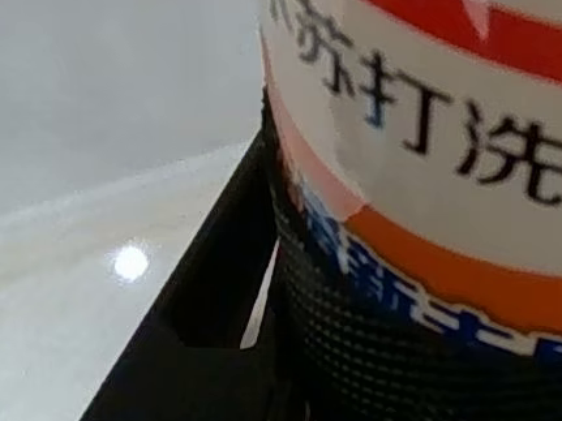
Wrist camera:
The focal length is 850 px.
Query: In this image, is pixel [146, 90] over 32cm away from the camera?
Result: yes
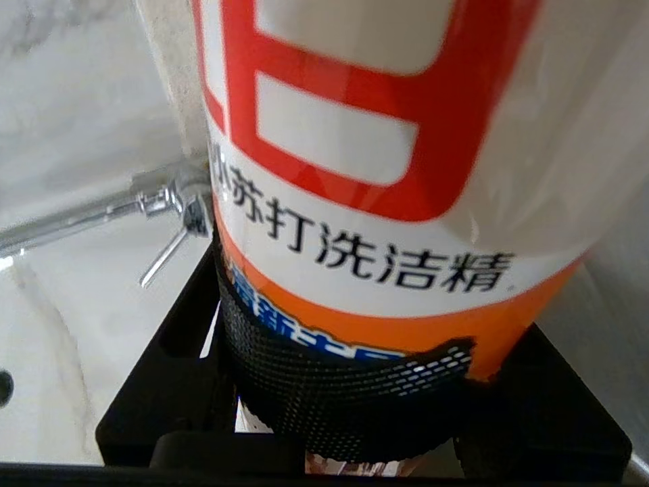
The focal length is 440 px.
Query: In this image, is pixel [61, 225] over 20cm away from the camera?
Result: yes
